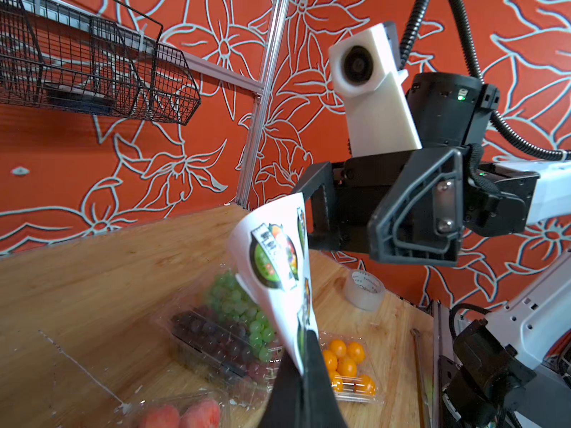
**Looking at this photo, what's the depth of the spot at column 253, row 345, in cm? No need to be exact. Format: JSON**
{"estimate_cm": 34}

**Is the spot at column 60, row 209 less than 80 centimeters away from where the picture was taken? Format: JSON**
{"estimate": true}

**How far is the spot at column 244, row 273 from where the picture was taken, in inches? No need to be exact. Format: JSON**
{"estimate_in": 3}

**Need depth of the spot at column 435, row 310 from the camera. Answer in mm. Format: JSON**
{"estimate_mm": 636}

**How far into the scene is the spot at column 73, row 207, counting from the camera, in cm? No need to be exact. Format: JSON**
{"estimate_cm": 53}

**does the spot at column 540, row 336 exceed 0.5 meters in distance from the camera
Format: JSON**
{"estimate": false}

